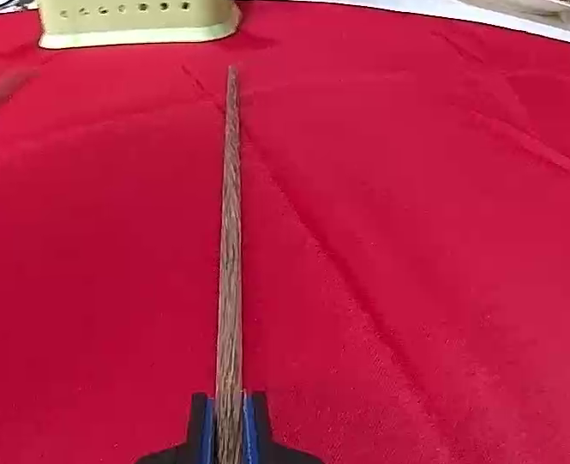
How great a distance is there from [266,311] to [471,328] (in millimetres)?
65

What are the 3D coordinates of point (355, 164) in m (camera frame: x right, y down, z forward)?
(0.030, -0.029, 0.224)

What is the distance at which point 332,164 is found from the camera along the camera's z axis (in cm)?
22.4

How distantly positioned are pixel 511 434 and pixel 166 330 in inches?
4.13

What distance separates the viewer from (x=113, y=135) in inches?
9.34

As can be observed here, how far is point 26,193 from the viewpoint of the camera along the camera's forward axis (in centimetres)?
20.3

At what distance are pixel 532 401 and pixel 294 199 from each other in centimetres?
11.4

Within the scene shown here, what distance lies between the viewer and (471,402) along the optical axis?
13.8cm

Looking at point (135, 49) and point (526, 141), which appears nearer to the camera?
point (526, 141)

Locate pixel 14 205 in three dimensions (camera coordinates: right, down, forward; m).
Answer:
(-0.110, -0.013, 0.196)

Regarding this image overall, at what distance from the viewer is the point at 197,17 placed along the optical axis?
1.079 feet

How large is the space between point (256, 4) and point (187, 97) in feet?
0.58

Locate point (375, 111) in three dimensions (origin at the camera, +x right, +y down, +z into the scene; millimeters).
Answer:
(47, -61, 263)

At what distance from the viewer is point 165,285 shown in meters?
0.17

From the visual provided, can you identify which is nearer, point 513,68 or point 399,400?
point 399,400

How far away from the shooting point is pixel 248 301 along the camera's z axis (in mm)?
163

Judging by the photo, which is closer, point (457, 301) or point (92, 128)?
point (457, 301)

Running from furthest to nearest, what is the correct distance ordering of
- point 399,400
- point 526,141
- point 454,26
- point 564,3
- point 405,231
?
1. point 564,3
2. point 454,26
3. point 526,141
4. point 405,231
5. point 399,400

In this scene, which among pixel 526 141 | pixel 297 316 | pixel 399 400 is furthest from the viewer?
pixel 526 141

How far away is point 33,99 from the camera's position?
270 mm

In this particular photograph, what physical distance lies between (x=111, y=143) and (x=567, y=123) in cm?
25.1

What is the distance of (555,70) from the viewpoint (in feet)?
1.12

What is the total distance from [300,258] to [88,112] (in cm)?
15.0
